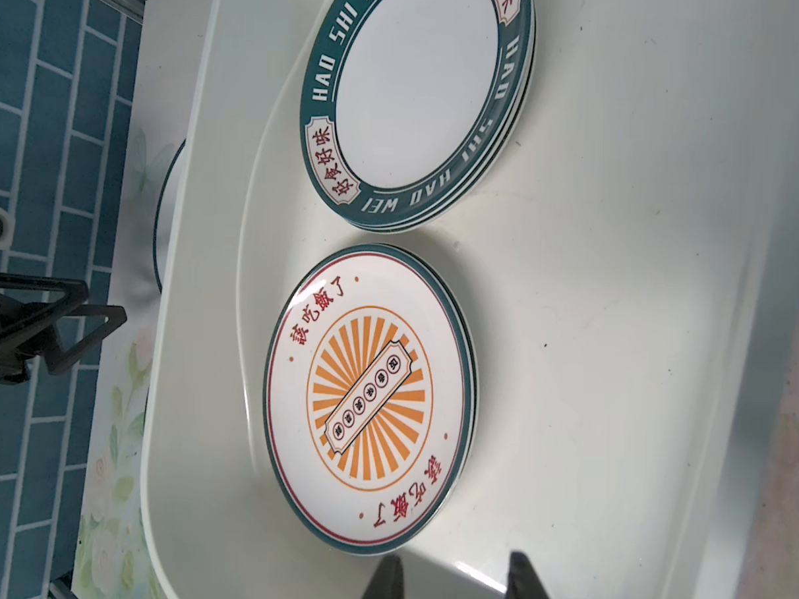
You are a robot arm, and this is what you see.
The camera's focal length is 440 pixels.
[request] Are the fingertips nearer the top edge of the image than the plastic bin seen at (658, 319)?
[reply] No
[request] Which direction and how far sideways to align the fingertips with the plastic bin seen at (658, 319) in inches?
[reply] Right by 4.1 inches
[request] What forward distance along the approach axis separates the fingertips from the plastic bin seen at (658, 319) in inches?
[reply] Around 5.0 inches
